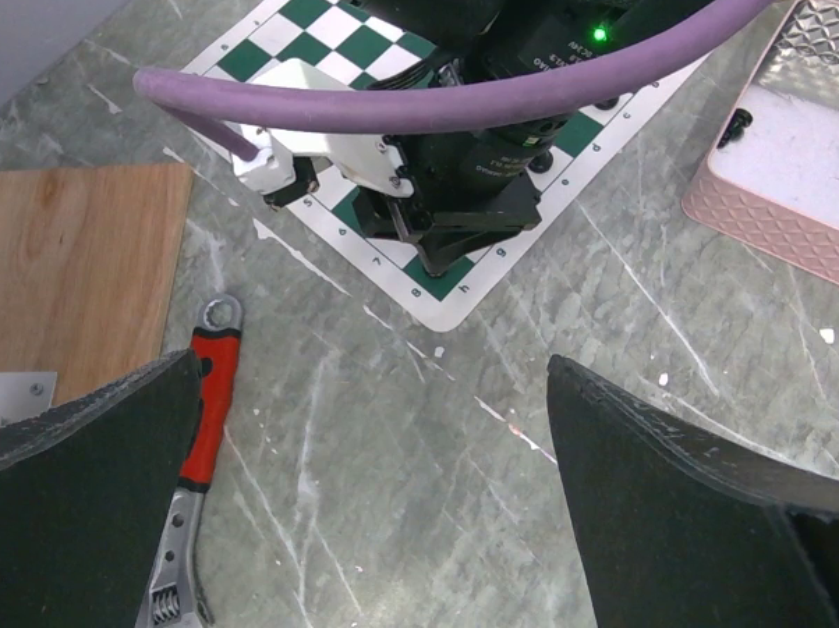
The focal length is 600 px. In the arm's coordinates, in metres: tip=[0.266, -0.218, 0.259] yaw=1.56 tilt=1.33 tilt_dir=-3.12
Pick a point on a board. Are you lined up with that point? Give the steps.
Board: pixel (34, 290)
Where the gripper would land, going straight down: (435, 493)
Error right in the picture ≈ -0.297 m
Error up in the picture ≈ 0.142 m
Picture right, in the arm's axes = (cos(yaw), sin(yaw)) = (cos(1.56), sin(1.56)) = (0.011, 1.000)
Picture up, in the arm's axes = (-sin(yaw), cos(yaw)) = (-1.000, 0.011)
Move = error right × picture right + error up × picture up = -0.297 × (0.011, 1.000) + 0.142 × (-1.000, 0.011) = (-0.145, -0.295) m
Target = tip + move = (0.266, -0.218) + (-0.145, -0.295) = (0.121, -0.513) m
Distance to move = √((-0.145)² + (-0.295)²) = 0.329 m
Lined up (within 0.02 m)? 0.329 ≥ 0.02, so no
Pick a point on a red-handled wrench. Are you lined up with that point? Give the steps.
Red-handled wrench: pixel (173, 600)
Where the gripper would land, going straight down: (435, 493)
Error right in the picture ≈ -0.155 m
Error up in the picture ≈ -0.063 m
Picture right, in the arm's axes = (cos(yaw), sin(yaw)) = (cos(1.56), sin(1.56)) = (0.011, 1.000)
Picture up, in the arm's axes = (-sin(yaw), cos(yaw)) = (-1.000, 0.011)
Move = error right × picture right + error up × picture up = -0.155 × (0.011, 1.000) + (-0.063) × (-1.000, 0.011) = (0.061, -0.156) m
Target = tip + move = (0.266, -0.218) + (0.061, -0.156) = (0.327, -0.374) m
Distance to move = √(0.061² + (-0.156)²) = 0.168 m
Lined up (within 0.02 m)? 0.168 ≥ 0.02, so no
